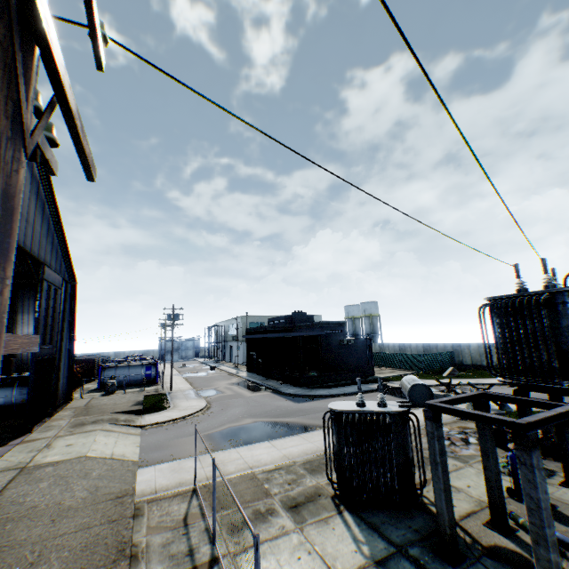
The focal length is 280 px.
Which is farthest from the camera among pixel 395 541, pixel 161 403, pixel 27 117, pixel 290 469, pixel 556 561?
pixel 161 403

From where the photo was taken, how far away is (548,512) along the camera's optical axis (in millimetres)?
5520

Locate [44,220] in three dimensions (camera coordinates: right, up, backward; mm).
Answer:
(-15962, 4294, -18953)

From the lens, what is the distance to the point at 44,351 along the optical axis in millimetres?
19359

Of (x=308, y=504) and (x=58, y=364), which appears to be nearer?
(x=308, y=504)

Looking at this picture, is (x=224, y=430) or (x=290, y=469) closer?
(x=290, y=469)

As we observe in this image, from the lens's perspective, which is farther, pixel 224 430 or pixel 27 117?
pixel 224 430

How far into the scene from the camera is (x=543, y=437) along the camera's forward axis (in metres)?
12.1

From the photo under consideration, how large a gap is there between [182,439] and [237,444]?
12.0 ft

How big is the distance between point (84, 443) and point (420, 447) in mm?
16459

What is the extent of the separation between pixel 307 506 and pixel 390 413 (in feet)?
13.6

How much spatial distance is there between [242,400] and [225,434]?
939 centimetres

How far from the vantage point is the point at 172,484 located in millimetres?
11297

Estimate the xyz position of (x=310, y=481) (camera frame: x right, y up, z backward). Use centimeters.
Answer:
(102, -767, -1109)

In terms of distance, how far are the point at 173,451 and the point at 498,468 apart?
570 inches

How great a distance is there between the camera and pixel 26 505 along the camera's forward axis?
9.39m

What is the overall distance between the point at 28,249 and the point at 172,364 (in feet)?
64.8

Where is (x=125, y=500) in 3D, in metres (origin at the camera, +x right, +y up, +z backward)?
(-5.24, -7.15, -9.39)

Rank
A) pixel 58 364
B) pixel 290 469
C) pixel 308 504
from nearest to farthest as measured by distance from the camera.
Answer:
pixel 308 504 < pixel 290 469 < pixel 58 364

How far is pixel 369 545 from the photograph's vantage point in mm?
7629

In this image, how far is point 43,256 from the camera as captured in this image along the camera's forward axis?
1889 cm

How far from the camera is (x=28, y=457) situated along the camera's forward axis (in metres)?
13.5

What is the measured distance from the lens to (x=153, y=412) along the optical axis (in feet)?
76.0
